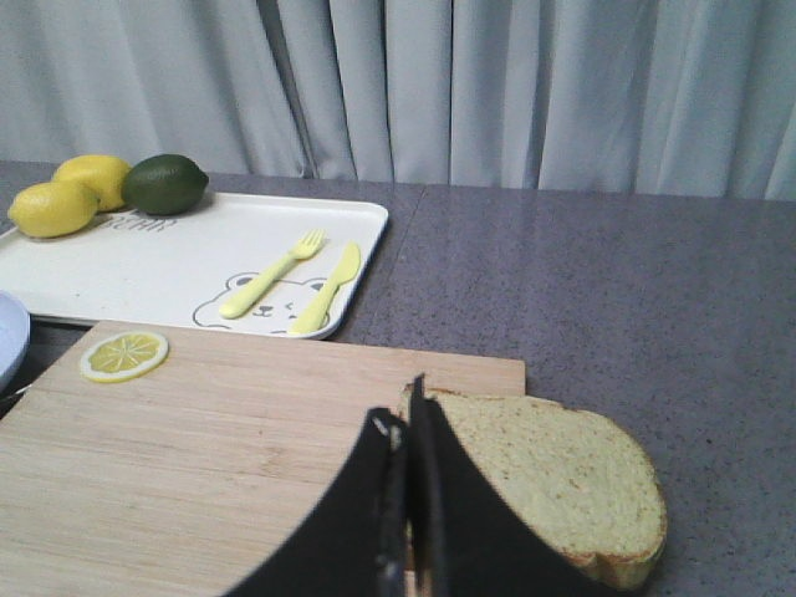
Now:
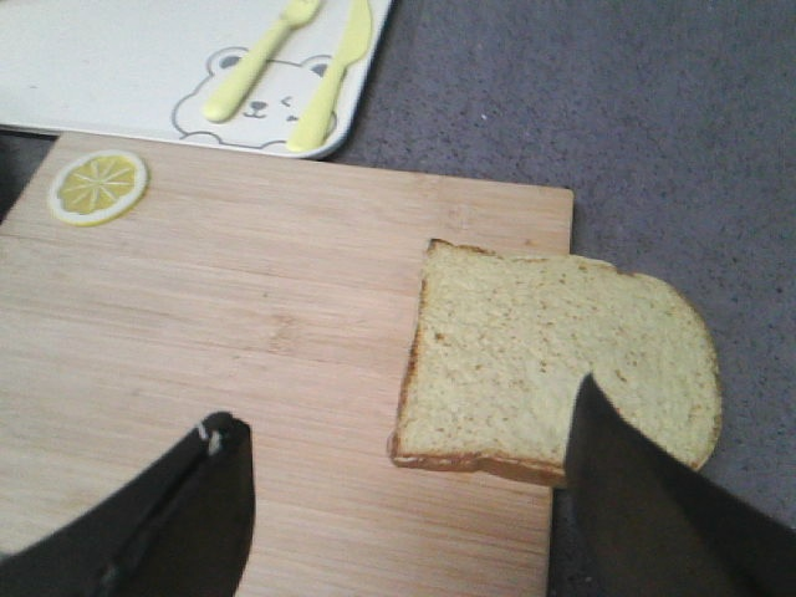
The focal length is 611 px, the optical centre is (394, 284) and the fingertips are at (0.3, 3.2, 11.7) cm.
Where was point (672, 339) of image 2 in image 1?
[615, 458]
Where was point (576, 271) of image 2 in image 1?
[529, 407]
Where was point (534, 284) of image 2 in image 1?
[494, 415]
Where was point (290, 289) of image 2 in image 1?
[283, 428]
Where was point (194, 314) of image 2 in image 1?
[195, 446]
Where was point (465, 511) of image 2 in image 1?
out of view
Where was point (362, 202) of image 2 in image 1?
[349, 367]
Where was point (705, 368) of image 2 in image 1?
[647, 480]
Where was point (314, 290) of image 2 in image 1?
[304, 428]
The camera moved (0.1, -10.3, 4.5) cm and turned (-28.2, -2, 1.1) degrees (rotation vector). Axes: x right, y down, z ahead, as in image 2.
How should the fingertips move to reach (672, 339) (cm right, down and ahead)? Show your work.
Match in image 1: (615, 458)
Lens distortion: small
Without the rotation = (615, 458) rotated by (28.2, 2, -1.1) degrees = (637, 146)
Parallax in y = 146 - 339 = -193 px
Pixels from centre = 146 - 284 = -138 px
Depth = (focal length * move down - pixels from centre * move ahead) / parallax = (611 * (-10.3) - (-138) * 4.5) / (-193) = (-6293.3 - (-621)) / (-193) = -5672.3 / (-193) = 29.4 cm
Right of the camera = (x - centre x) * depth / focal length = (672 - 394) * 29.4 / 611 = 13.4 cm
Down from the camera = (y - centre y) * depth / focal length = (339 - 284) * 29.4 / 611 = 2.6 cm
Offset = (right, down, depth) - fingertips = (13.4, 2.6, 29.4) - (0.3, 3.2, 11.7) = (13.1, -0.6, 17.7) cm
Is that point where the fingertips would close? no
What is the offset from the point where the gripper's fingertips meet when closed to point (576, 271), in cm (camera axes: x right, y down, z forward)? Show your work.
Match in image 1: (529, 407)
Lens distortion: small
Without the rotation = (529, 407) rotated by (28.2, 2, -1.1) degrees = (555, 96)
Parallax in y = 96 - 271 = -175 px
Pixels from centre = 96 - 284 = -188 px
Depth = (focal length * move down - pixels from centre * move ahead) / parallax = (611 * (-10.3) - (-188) * 4.5) / (-175) = (-6293.3 - (-846)) / (-175) = -5447.3 / (-175) = 31.1 cm
Right of the camera = (x - centre x) * depth / focal length = (576 - 394) * 31.1 / 611 = 9.3 cm
Down from the camera = (y - centre y) * depth / focal length = (271 - 284) * 31.1 / 611 = -0.7 cm
Offset = (right, down, depth) - fingertips = (9.3, -0.7, 31.1) - (0.3, 3.2, 11.7) = (9.0, -3.9, 19.4) cm
Is that point where the fingertips would close? no
